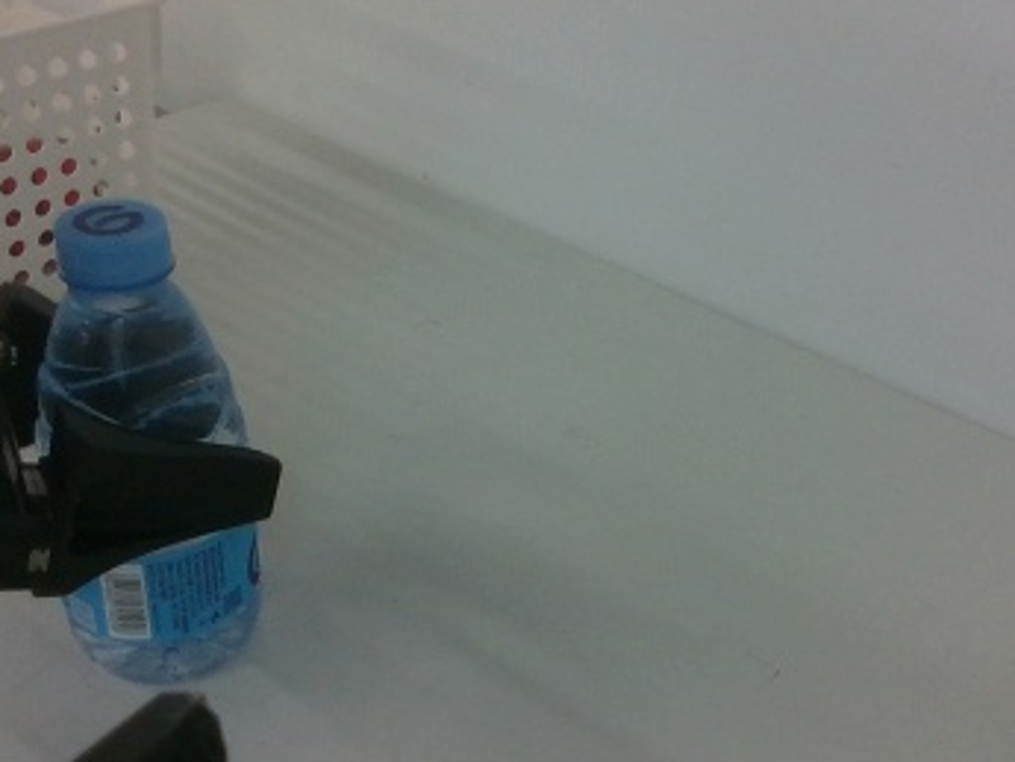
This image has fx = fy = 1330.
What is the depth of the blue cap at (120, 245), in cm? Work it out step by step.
Physical span ~ 3.1 cm
Edge pixels: (57, 245), (169, 245)
Span in the image = 169 - 57 = 112 px
Distance = focal length * physical span / span in the image = 1330 * 3.1 / 112 = 36.8 cm
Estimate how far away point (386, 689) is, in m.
0.47
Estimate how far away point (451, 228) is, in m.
0.75
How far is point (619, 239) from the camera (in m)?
0.74
